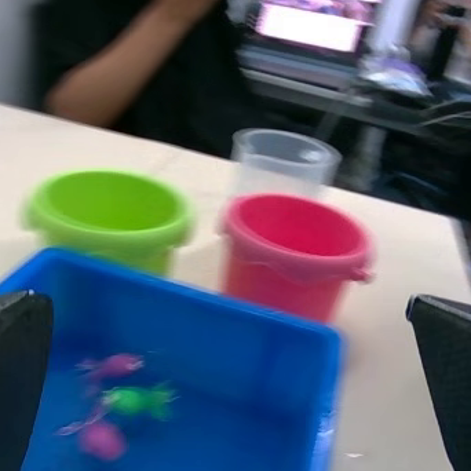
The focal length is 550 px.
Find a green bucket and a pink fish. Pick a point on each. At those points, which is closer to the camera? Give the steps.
Green bucket: pixel (142, 233), depth ≈ 36.3 cm
Pink fish: pixel (102, 440), depth ≈ 28.6 cm
Depths: 28.6 < 36.3
Closer to the camera: pink fish
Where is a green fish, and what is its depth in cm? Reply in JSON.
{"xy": [130, 401], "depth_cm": 30.6}
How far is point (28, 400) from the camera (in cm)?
8.4
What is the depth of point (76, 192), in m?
0.422
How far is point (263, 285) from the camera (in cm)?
36.6
